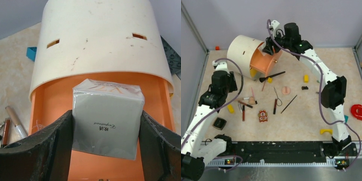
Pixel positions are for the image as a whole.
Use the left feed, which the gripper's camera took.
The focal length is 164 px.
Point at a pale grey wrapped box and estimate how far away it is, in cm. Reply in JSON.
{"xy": [108, 113], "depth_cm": 12.7}
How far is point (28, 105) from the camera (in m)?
0.439
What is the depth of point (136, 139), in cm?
13.2
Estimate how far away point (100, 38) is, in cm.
20.1
